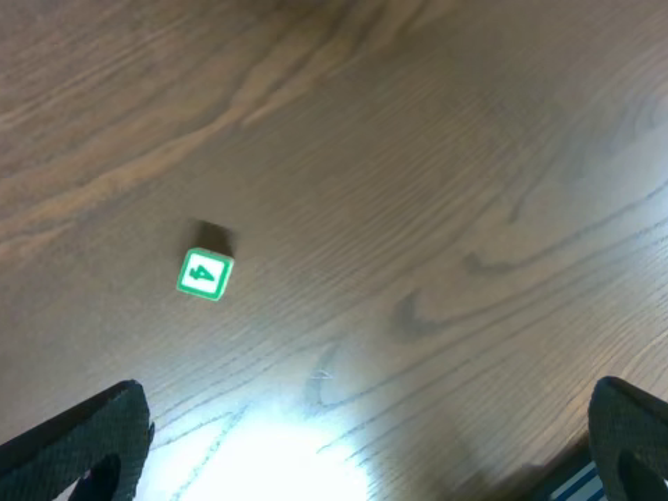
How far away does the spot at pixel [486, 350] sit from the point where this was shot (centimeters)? 37.6
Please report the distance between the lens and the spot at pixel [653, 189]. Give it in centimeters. 39.2
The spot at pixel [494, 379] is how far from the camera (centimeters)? 37.8
